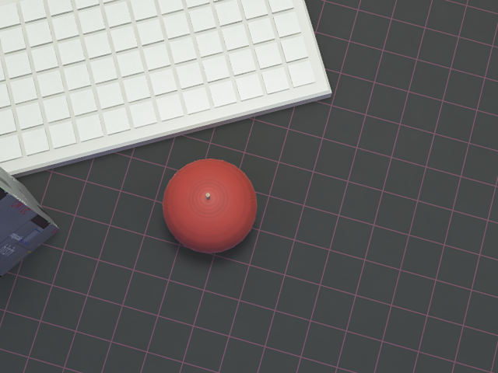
Question: Find the distance between the point at x=247, y=62 and the point at x=116, y=95. In millimetres, please. Reply in plain English.
Answer: Roughly 94 mm.

Question: What's the camera depth reading for the point at x=247, y=62? In millimetres, please. Reply in plain English.
Answer: Estimated at 612 mm.

Question: Work out how far the point at x=177, y=219 is from the camera's viewpoint. In millimetres, please. Reply in plain English.
Answer: I'd say 558 mm.

Question: Estimate how far from the lens the point at x=474, y=114 is. In millimetres, please. Reply in plain English.
Answer: The depth is 624 mm.

